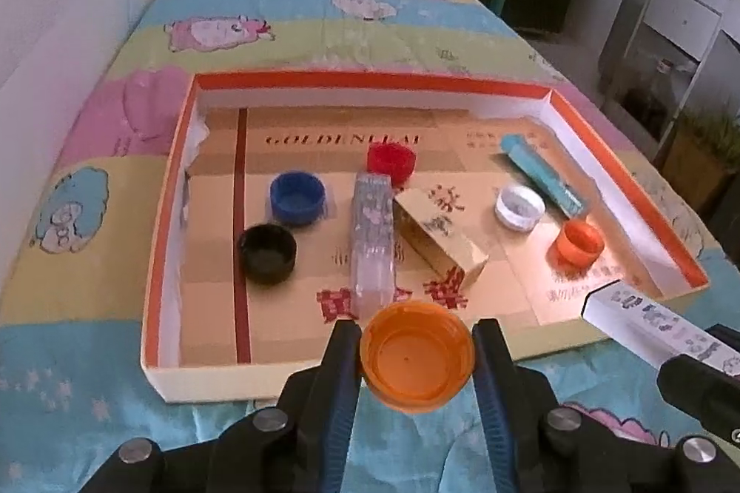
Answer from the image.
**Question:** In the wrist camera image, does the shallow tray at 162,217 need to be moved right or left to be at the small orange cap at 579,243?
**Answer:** right

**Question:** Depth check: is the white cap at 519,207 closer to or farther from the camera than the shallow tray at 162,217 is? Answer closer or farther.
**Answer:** farther

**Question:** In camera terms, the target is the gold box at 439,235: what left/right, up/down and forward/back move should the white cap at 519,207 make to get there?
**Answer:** left 5.3 centimeters, down 1.5 centimeters and back 5.0 centimeters

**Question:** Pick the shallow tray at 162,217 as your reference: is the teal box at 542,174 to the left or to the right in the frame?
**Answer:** right

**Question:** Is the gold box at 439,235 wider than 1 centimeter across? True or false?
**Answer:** true

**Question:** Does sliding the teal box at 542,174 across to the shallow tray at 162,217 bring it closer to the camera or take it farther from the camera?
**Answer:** closer

